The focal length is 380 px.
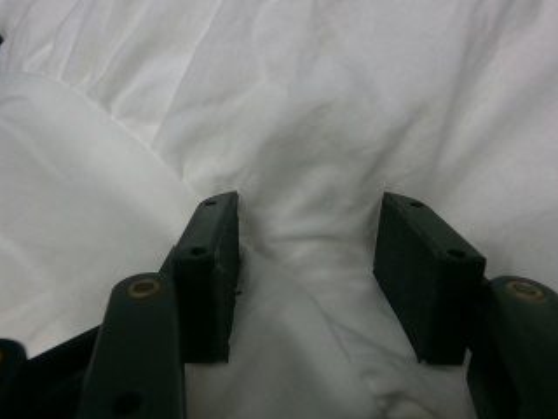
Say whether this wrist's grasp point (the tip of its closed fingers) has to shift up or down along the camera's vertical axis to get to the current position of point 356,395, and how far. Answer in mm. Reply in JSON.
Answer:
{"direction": "down", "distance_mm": 40}

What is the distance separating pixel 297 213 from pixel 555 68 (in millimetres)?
100

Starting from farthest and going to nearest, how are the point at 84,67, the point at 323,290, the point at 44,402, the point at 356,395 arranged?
the point at 84,67, the point at 323,290, the point at 356,395, the point at 44,402

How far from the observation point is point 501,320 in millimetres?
67

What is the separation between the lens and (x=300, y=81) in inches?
5.82

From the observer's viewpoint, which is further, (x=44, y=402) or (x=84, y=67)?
(x=84, y=67)

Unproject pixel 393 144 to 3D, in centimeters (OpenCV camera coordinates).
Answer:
(3.7, -2.1, 12.5)

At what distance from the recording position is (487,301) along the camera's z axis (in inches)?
2.90

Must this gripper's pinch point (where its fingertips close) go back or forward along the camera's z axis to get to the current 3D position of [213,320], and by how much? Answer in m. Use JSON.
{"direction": "back", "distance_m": 0.032}

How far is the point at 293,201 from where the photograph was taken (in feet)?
0.494

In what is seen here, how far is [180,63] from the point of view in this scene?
0.170m

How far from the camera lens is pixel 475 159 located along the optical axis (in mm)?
133

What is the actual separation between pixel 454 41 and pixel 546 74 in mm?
32

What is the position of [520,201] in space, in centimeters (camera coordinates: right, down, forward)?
(8.1, -0.3, 12.8)

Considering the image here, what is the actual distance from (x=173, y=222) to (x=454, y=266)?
116mm

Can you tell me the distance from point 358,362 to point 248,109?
0.101m

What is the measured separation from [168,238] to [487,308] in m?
0.121

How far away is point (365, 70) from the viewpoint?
0.140 meters

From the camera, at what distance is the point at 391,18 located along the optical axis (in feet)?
0.454

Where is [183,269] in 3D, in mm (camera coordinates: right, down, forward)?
(-20, 12, 78)

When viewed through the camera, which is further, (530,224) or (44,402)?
(530,224)

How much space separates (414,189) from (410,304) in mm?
51

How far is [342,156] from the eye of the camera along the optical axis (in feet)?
0.448

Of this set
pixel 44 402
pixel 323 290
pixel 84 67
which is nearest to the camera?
pixel 44 402

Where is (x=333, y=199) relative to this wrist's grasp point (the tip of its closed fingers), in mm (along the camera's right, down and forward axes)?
(14, -10, 34)

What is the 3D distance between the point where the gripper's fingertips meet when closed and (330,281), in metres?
0.035

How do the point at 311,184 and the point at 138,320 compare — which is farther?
the point at 311,184
